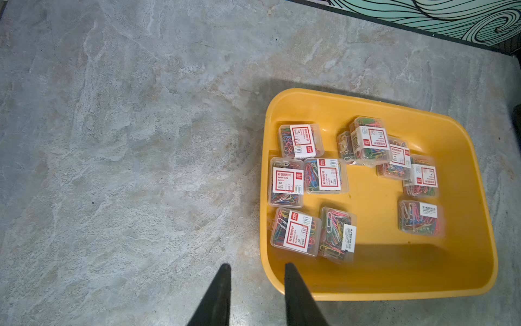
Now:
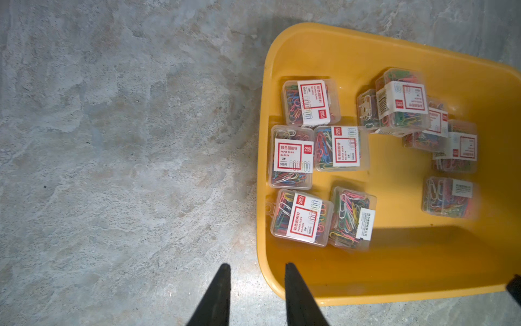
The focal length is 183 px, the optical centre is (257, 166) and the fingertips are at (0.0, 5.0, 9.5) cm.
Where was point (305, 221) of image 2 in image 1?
[298, 233]
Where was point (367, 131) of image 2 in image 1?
[345, 163]
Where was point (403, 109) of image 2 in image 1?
[369, 146]
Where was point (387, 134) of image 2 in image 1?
[362, 165]
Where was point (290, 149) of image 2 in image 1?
[285, 175]
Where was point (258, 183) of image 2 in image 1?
[260, 203]
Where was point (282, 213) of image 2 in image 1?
[279, 227]
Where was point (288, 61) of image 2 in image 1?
[283, 111]
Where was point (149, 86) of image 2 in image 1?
[178, 128]
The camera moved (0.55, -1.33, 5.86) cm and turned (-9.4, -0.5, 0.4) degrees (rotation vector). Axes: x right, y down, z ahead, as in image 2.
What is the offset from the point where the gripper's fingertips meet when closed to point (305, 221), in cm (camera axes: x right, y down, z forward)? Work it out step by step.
In image 1: (298, 233)
Lens distortion: small
Without the rotation = (298, 233) rotated by (9.4, 0.5, -0.4) degrees = (298, 200)
Disparity in y = 200 - 221 = -21 px
Pixels from centre = 200 - 166 = 34 px
Depth = (focal length * move down - pixels from centre * move ahead) / disparity = (183 * (-1.33) - 34 * 5.86) / (-21) = (-243.39 - 199.24) / (-21) = -442.63 / (-21) = 21.1 cm
Right of the camera ≈ 5.5 cm
Down from the camera ≈ 5.9 cm
From the fingertips = (right, down, depth) - fingertips = (5.5, 5.9, 21.1) - (0.0, 5.0, 9.5) = (5.5, 0.9, 11.6) cm
Between the fingers? no
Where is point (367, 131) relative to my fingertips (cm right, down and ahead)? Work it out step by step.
In image 1: (345, 163)
Lens distortion: small
Without the rotation = (345, 163) rotated by (9.4, 0.5, -0.4) degrees = (348, 132)
Disparity in x = 348 - 367 = -19 px
Pixels from centre = 348 - 257 = 91 px
Depth = (focal length * move right - pixels from centre * move ahead) / disparity = (183 * 0.55 - 91 * 5.86) / (-19) = (100.65 - 533.26) / (-19) = -432.61 / (-19) = 22.8 cm
Right of the camera ≈ 13.8 cm
Down from the camera ≈ -4.0 cm
From the fingertips = (right, down, depth) - fingertips = (13.8, -4.0, 22.8) - (0.0, 5.0, 9.5) = (13.8, -9.0, 13.3) cm
Between the fingers? no
